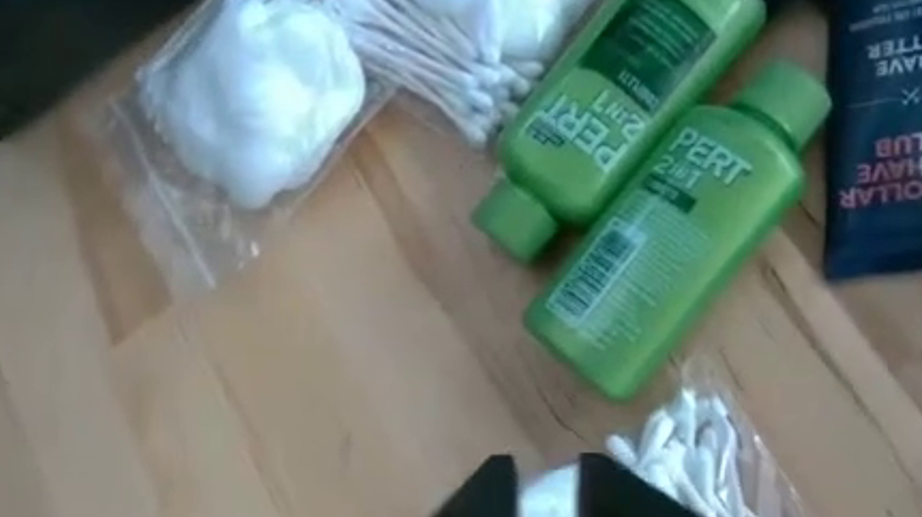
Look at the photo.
Q: From the wrist camera's view, if the gripper slides right, is it moving toward or away from the dark blue tube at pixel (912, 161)?
A: toward
Q: Would a sideways shift to the camera's left take the gripper toward or away from the dark blue tube?
A: away from
